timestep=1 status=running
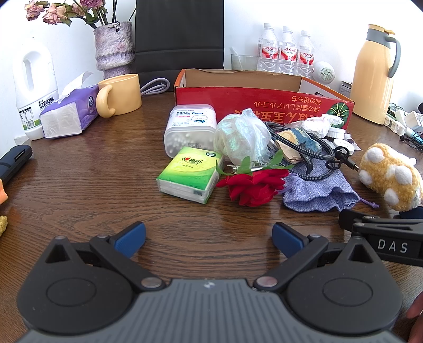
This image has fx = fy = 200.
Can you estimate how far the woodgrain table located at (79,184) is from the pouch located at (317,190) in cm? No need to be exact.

26cm

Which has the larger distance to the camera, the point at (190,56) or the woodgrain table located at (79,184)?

the point at (190,56)

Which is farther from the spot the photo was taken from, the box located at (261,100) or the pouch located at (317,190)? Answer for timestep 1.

the box

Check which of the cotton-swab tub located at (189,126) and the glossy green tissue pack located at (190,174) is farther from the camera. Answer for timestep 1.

the cotton-swab tub

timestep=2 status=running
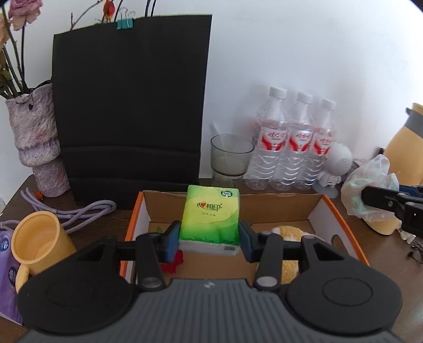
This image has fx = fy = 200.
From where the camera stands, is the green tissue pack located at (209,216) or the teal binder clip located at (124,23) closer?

the green tissue pack

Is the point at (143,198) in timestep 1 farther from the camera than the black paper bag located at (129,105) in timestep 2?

no

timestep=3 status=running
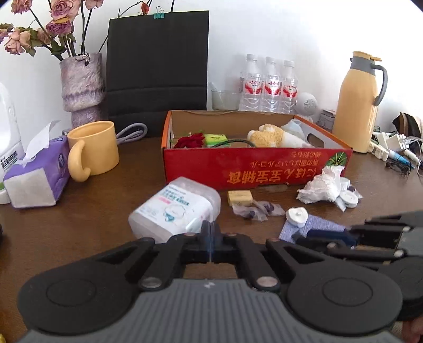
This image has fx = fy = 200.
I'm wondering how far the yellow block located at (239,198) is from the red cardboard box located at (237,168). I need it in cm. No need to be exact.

4cm

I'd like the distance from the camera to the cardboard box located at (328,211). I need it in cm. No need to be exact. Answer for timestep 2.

31cm

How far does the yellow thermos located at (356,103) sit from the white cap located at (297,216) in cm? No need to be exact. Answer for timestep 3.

46cm

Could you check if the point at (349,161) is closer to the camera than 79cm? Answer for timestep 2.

yes

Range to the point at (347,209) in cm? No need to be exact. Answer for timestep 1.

14cm

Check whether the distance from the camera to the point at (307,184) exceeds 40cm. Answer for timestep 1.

no

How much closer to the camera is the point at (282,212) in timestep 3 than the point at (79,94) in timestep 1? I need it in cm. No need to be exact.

4cm

